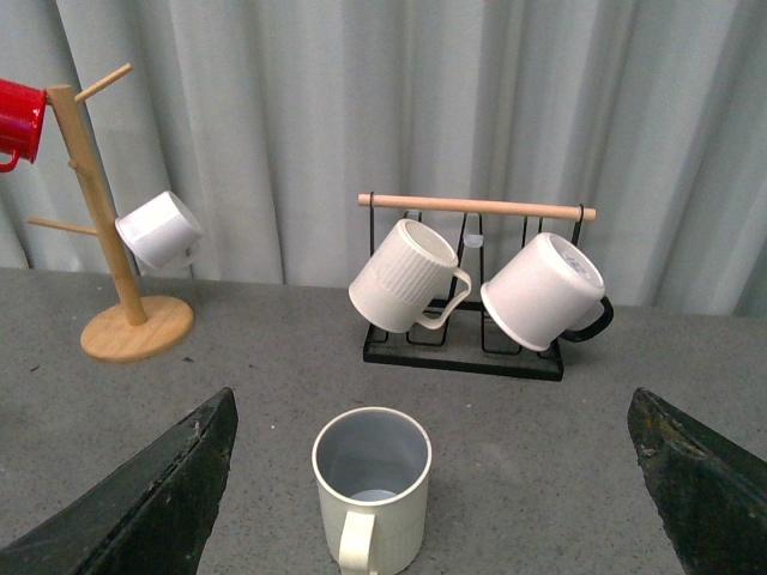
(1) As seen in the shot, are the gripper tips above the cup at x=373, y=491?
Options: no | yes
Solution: yes
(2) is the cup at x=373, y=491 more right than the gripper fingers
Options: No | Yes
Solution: No
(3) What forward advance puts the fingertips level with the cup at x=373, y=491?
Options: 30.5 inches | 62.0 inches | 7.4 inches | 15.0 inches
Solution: 7.4 inches
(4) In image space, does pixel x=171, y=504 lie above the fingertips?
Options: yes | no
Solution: no
